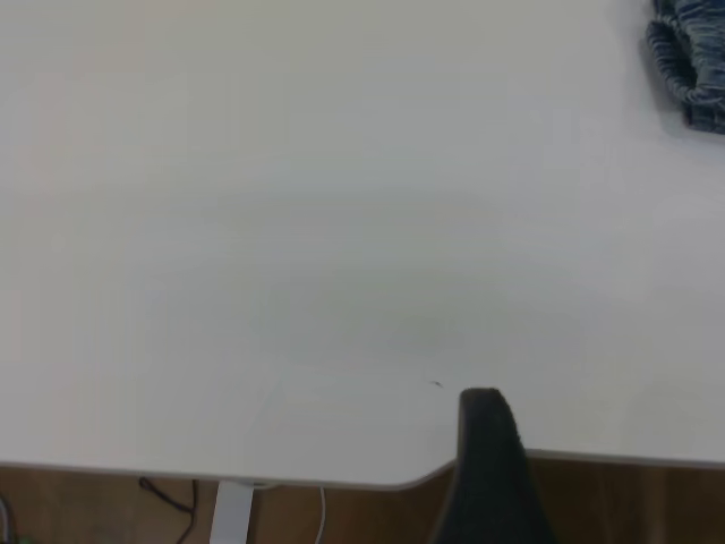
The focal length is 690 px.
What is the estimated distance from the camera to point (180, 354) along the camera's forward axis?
39.5 cm

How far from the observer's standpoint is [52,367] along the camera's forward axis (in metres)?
0.389

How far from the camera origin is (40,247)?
1.399 feet

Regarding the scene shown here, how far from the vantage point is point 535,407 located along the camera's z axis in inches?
14.76

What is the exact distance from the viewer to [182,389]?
0.385m

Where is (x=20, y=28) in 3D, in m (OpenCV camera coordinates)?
(-0.257, -0.186, 0.516)

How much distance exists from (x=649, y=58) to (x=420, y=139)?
7.21 inches

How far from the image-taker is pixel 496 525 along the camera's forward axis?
0.084 meters

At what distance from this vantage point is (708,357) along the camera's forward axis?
0.389m

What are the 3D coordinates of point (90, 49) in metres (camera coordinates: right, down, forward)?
(-0.199, -0.164, 0.498)

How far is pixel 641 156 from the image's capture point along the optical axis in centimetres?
45.6

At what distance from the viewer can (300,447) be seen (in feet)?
1.216

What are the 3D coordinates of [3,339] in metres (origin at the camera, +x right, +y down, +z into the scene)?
(-0.207, 0.034, 0.396)

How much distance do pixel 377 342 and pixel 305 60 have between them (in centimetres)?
21.5

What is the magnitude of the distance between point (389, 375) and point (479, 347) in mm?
54

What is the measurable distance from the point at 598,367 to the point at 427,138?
182mm

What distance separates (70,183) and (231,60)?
0.137 meters

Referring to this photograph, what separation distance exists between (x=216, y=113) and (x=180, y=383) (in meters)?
0.190
